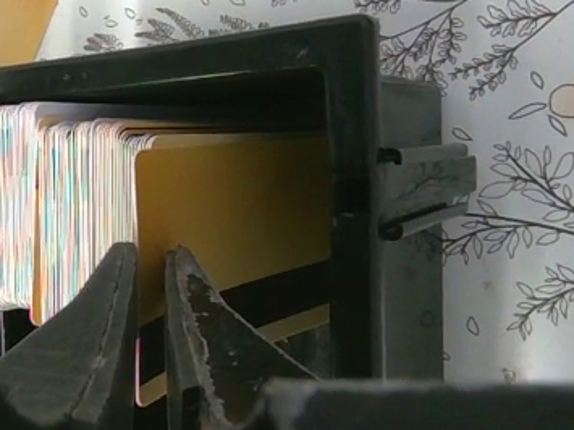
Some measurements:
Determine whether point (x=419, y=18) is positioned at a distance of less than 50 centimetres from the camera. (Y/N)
Y.

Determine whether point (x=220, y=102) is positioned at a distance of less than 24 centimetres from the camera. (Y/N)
Y.

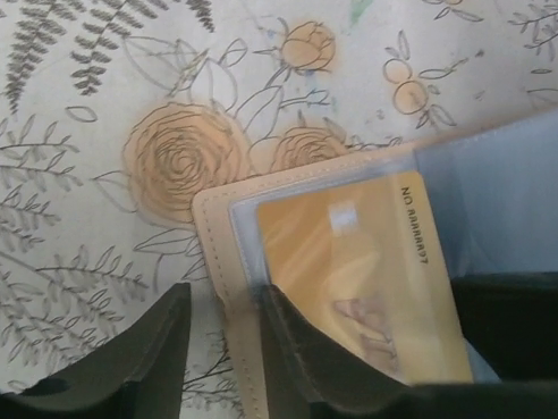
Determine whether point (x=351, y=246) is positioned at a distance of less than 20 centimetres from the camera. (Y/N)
Y.

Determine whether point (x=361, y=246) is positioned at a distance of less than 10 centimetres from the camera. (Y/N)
N.

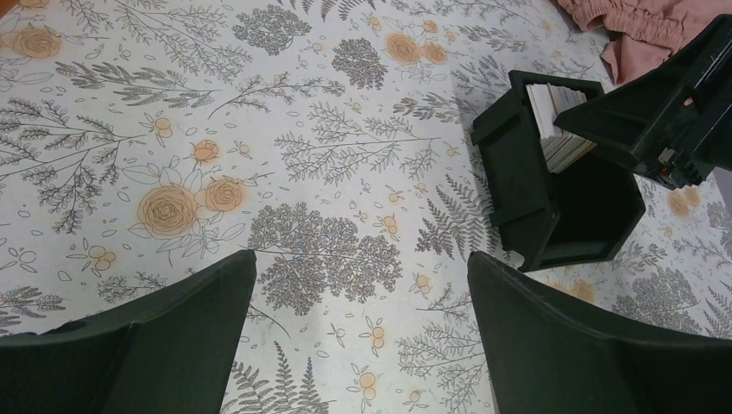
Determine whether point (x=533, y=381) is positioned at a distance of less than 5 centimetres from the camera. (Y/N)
N.

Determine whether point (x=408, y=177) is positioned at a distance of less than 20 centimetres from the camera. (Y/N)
N.

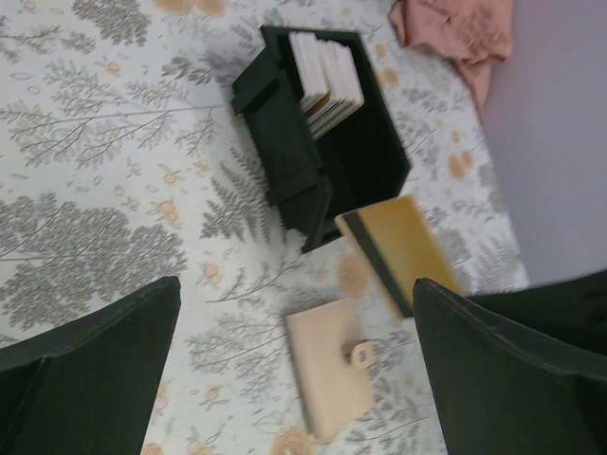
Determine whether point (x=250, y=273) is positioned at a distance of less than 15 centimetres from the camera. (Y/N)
N.

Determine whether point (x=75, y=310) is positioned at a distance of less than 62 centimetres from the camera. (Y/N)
Y.

